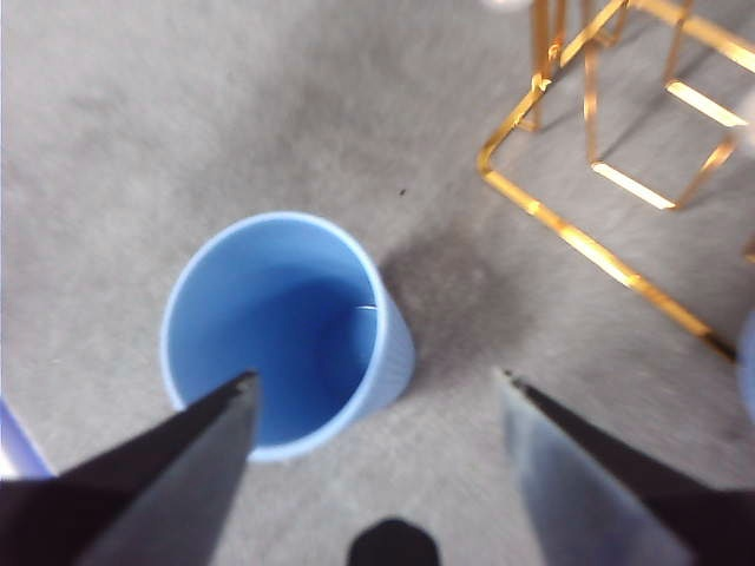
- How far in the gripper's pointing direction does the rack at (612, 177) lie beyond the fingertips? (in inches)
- It's 5.9 in.
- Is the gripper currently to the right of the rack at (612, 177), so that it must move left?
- No
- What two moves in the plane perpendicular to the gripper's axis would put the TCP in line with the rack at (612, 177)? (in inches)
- It's 4.4 in to the right and 1.0 in up.
